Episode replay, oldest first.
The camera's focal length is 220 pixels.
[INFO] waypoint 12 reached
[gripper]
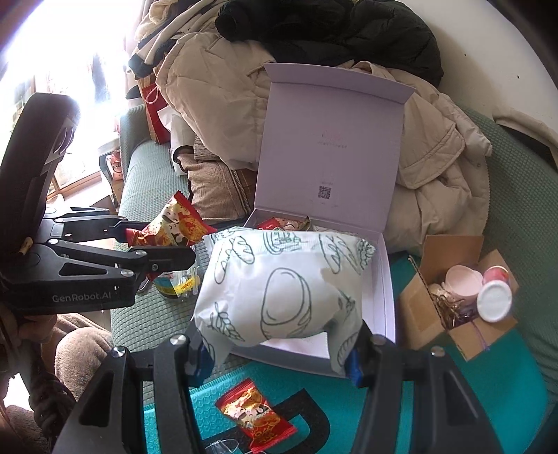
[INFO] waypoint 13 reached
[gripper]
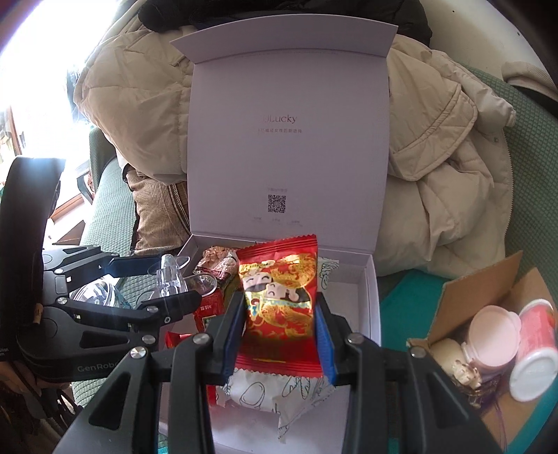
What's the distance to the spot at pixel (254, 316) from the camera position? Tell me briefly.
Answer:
Its depth is about 106mm.
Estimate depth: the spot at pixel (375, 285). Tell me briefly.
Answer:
Around 193mm.
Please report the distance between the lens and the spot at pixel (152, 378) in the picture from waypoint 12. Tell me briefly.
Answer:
The spot at pixel (152, 378) in the picture from waypoint 12 sits about 61mm away.
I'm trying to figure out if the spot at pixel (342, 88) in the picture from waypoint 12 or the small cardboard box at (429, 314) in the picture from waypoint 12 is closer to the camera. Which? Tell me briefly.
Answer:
The small cardboard box at (429, 314) in the picture from waypoint 12.
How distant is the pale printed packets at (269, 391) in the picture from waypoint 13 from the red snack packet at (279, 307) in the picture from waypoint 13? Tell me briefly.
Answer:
About 83mm, straight-line.
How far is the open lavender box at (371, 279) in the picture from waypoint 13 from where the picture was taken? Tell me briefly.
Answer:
203mm.
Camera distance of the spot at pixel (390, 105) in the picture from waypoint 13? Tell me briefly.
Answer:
198mm from the camera.
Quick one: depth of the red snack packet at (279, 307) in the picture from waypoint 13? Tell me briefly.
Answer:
105mm from the camera.
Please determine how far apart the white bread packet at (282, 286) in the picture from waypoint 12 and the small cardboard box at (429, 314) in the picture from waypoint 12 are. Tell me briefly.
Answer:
207mm or so.
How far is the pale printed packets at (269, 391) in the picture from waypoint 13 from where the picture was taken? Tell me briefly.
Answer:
131mm.
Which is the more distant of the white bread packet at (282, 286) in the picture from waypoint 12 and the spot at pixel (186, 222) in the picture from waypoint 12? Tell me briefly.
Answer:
The spot at pixel (186, 222) in the picture from waypoint 12 is farther.
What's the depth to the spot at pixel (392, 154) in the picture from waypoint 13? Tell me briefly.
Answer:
I'd say 204mm.
